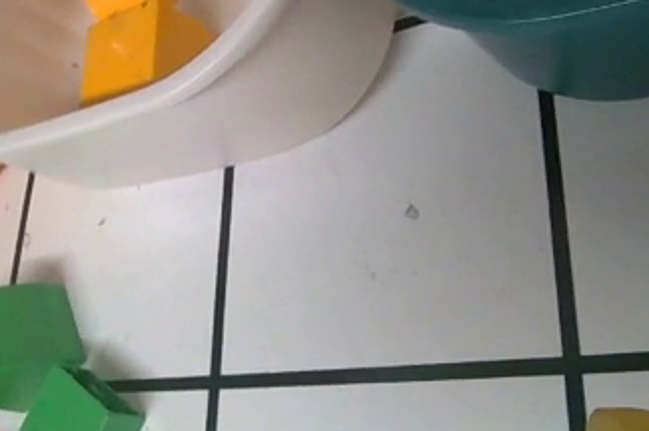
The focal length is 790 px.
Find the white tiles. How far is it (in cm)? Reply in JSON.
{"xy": [430, 280], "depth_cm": 19.8}
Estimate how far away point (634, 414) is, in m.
0.085
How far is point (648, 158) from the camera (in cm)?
17.8
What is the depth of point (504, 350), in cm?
18.1
